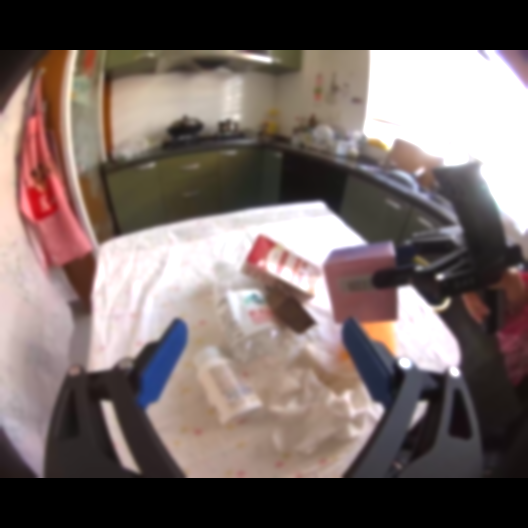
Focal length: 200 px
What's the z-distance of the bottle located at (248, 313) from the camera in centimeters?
About 22.0 centimetres

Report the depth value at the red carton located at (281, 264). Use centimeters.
About 28.8 centimetres

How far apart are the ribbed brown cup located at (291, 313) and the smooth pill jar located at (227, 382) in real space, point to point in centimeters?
About 10.3 centimetres

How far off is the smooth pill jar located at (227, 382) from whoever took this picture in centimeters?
About 16.9 centimetres

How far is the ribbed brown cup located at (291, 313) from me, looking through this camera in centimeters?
About 22.5 centimetres

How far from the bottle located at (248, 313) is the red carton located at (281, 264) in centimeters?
About 9.7 centimetres

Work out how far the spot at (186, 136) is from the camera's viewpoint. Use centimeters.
About 132.4 centimetres

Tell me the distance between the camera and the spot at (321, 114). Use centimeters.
About 140.6 centimetres

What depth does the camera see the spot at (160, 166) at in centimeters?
About 119.0 centimetres

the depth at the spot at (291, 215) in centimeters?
About 51.7 centimetres

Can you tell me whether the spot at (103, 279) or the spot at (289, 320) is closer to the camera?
The spot at (289, 320)

